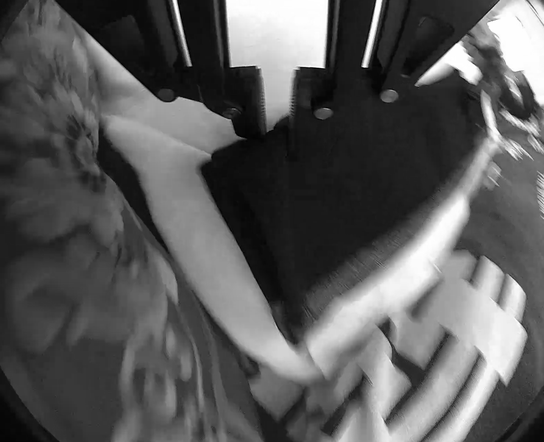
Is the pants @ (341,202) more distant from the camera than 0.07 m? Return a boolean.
True
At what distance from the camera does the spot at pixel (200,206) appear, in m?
0.122 m.
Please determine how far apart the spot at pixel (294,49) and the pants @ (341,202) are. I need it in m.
0.117 m.
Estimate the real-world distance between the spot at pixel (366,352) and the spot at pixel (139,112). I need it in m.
0.267 m.
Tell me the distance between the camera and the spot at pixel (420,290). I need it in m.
0.199 m.
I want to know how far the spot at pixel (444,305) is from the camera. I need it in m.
0.167 m.
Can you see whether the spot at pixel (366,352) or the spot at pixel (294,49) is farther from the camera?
The spot at pixel (366,352).
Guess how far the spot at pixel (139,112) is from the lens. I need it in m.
0.107 m.
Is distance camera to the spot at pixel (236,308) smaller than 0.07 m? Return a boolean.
False
